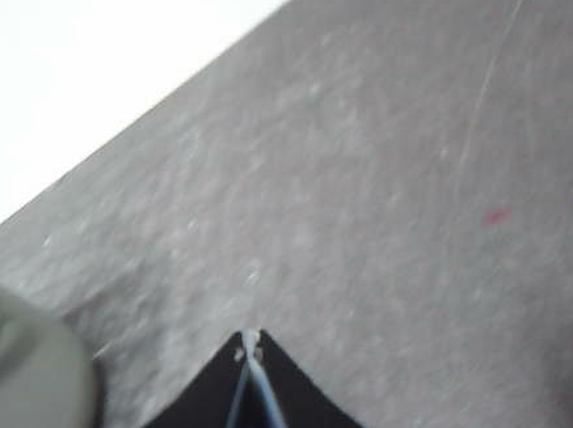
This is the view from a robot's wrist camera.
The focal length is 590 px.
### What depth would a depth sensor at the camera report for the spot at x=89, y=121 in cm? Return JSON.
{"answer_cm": 85.2}

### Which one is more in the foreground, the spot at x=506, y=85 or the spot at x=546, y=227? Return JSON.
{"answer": "spot at x=546, y=227"}

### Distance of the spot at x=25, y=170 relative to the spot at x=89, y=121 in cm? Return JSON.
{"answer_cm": 15.0}

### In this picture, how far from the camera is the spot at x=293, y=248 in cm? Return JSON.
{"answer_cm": 37.2}

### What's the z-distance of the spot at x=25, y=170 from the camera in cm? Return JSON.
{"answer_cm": 90.7}

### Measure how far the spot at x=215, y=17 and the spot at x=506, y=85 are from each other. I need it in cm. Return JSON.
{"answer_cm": 50.1}

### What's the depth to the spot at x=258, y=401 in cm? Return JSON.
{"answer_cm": 10.4}

